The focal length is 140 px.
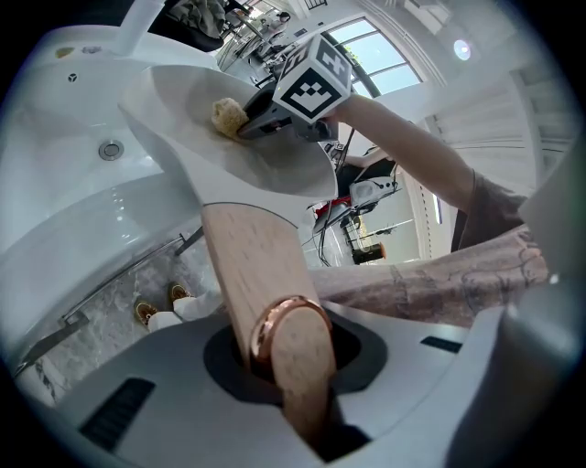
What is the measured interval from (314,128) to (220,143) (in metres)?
0.16

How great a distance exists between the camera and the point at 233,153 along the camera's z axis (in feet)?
0.69

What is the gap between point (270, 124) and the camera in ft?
0.58

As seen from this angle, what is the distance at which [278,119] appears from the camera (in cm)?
16.0

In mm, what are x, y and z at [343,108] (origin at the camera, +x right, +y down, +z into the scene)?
(75, -186, 157)

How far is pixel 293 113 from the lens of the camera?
14.3cm

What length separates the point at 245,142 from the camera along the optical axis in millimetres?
234

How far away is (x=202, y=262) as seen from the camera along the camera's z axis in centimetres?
82.0

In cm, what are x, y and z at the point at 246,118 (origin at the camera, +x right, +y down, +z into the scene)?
(-7.9, -19.5, 18.8)

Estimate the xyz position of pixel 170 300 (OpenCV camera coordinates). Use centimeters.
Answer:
(-66.7, 36.8, 56.0)

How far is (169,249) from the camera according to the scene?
2.196 feet

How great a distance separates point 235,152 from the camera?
21.5 cm

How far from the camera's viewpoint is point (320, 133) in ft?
0.65
